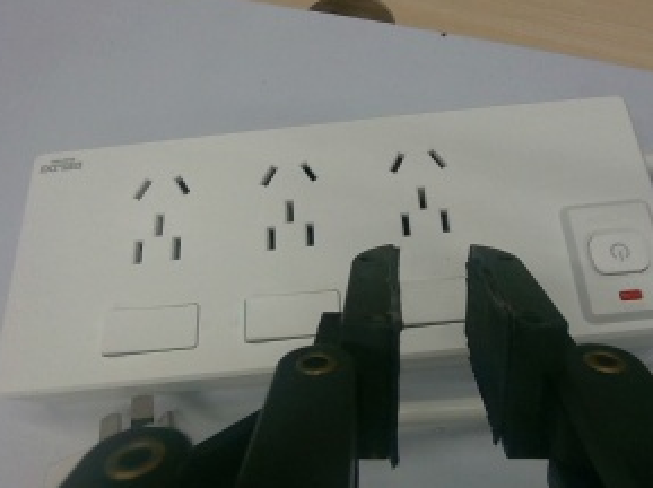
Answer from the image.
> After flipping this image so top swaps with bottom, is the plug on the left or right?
Left.
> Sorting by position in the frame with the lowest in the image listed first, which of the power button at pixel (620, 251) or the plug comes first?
The plug.
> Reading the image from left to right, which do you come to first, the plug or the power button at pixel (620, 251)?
The plug.
